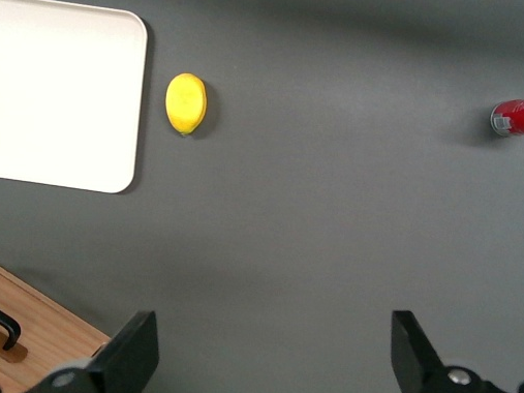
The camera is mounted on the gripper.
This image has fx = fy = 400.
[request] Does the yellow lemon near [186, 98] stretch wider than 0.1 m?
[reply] no
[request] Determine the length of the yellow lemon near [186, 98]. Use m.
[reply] 0.087
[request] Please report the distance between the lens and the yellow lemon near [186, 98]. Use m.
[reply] 0.564
